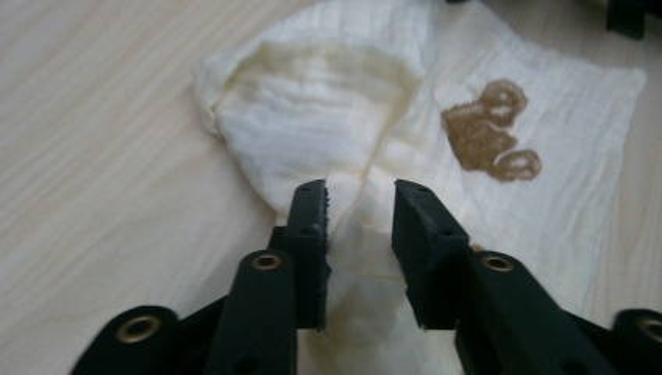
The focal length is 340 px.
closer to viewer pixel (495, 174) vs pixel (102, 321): pixel (102, 321)
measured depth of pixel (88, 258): 12.5 centimetres
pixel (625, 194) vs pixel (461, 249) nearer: pixel (461, 249)
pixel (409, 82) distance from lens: 15.5 centimetres
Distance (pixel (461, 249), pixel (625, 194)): 14.5 centimetres
